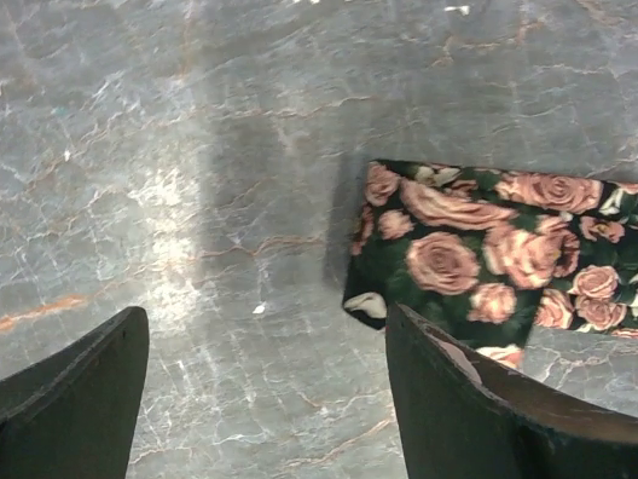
### How far apart are the fingertips and the cloth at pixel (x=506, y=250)?
A. 82 millimetres
B. 41 millimetres
A

